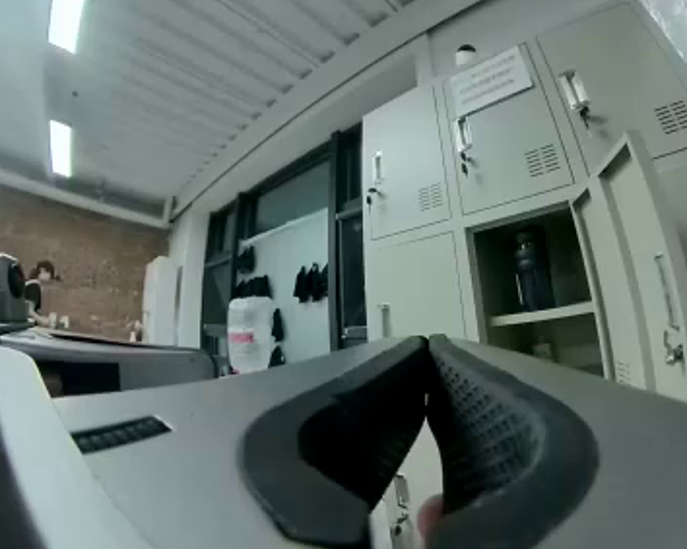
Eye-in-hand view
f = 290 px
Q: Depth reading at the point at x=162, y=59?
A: 1.84 m
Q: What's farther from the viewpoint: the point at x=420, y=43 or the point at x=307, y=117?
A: the point at x=307, y=117
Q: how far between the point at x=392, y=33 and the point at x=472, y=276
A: 1.70 m
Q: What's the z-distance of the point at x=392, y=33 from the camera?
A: 1.43 m
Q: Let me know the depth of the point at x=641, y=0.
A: 0.26 m
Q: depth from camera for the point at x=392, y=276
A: 0.81 m
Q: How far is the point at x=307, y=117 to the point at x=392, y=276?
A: 1.85 m
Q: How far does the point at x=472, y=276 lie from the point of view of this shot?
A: 0.64 m
